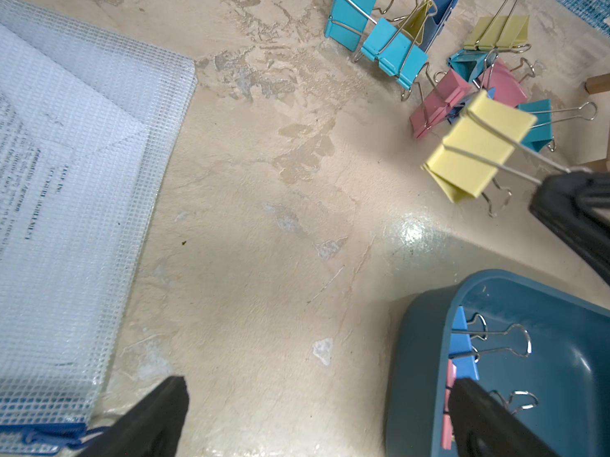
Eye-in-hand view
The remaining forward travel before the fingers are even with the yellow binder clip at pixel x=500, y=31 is 28 cm.
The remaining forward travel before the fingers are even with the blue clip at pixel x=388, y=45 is 20 cm.
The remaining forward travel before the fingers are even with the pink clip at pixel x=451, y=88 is 19 cm.
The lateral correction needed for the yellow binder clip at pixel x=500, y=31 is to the right.
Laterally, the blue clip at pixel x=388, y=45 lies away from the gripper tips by 5 cm right.
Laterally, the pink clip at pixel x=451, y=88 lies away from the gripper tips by 11 cm right.
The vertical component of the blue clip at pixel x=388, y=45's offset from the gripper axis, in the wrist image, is 11 cm up.
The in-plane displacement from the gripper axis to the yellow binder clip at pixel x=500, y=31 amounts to 19 cm right and 13 cm up.
